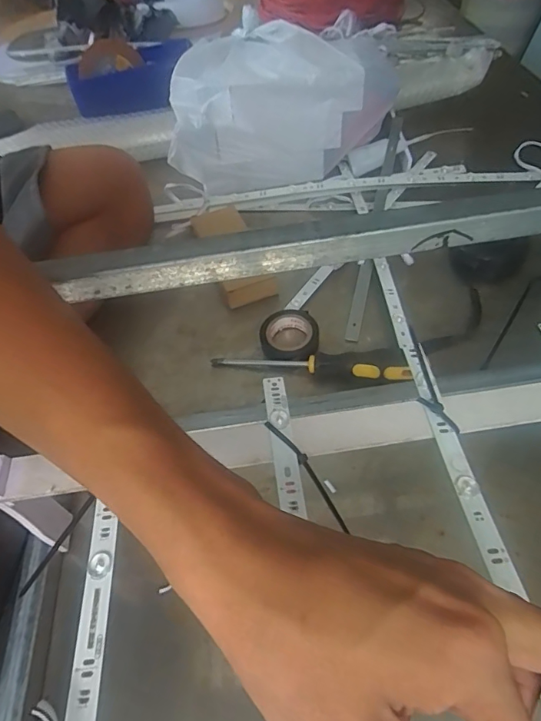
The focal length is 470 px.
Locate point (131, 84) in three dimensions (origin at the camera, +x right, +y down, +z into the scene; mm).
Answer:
(-212, -419, 708)

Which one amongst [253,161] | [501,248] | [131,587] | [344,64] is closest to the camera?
[131,587]

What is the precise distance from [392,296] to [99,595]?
14.72 inches

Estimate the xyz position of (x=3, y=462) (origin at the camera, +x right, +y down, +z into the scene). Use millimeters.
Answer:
(-171, 65, 298)

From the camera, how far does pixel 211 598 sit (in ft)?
0.50

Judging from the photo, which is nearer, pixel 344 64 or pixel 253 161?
pixel 344 64

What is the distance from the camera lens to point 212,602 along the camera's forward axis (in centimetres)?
15.2

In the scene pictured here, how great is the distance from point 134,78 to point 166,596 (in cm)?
71.7

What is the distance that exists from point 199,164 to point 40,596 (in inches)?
20.78

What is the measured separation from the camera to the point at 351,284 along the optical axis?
528mm

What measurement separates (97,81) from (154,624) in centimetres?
73.7

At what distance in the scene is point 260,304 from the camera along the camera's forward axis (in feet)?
1.74

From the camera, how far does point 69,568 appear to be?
1.215ft

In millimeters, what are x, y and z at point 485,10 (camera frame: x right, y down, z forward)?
(888, -1447, 1926)

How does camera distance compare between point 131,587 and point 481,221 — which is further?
point 131,587

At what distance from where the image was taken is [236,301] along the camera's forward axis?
1.679 feet

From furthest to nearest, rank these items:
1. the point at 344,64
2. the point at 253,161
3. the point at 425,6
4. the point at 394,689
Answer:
the point at 425,6
the point at 253,161
the point at 344,64
the point at 394,689

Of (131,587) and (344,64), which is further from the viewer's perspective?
(344,64)

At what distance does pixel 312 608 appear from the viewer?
14.3 centimetres

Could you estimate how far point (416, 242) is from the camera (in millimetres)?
271

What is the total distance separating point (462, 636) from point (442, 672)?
0.01m

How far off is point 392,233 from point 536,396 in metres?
0.14

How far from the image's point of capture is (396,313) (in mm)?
470
